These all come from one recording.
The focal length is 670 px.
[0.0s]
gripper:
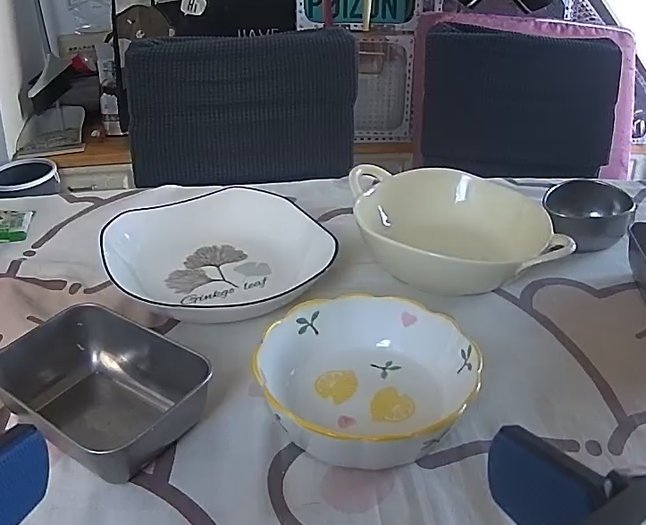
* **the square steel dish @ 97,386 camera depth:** 456 millimeters
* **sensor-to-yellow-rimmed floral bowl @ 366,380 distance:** 462 millimeters
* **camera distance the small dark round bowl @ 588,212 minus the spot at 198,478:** 291 millimeters
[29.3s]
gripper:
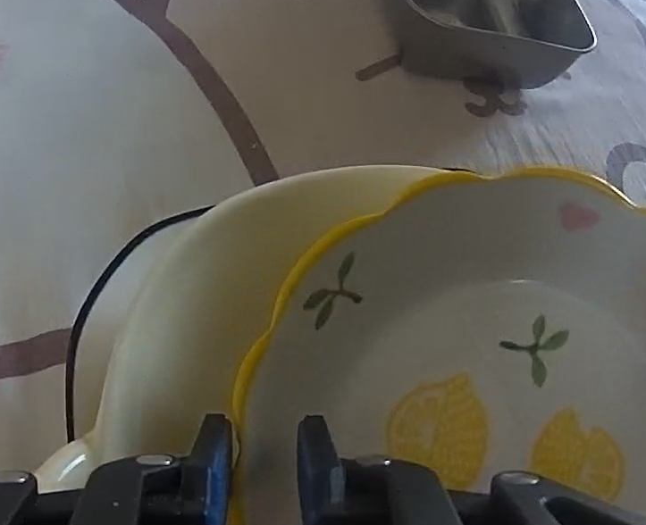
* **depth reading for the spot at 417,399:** 175 millimeters
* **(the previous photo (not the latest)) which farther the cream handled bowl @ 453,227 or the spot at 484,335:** the cream handled bowl @ 453,227
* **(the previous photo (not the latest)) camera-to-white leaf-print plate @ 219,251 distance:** 628 millimeters
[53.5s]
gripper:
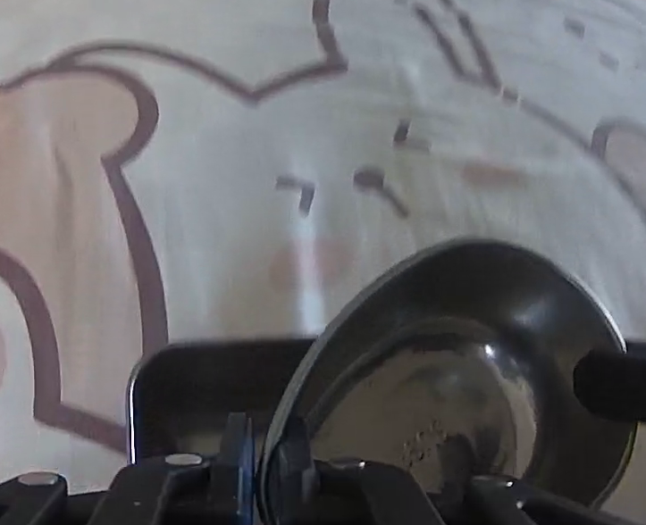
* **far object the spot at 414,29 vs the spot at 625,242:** the spot at 414,29
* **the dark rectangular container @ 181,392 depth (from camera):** 228 millimeters
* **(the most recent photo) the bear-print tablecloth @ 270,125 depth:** 377 millimeters
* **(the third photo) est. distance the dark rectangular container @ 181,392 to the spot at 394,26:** 336 millimeters
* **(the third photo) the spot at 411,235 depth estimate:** 349 millimeters
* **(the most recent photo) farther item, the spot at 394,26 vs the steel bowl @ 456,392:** the spot at 394,26
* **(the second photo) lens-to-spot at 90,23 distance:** 284 millimeters
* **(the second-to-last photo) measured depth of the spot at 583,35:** 305 millimeters
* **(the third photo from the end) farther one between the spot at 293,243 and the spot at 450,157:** the spot at 450,157
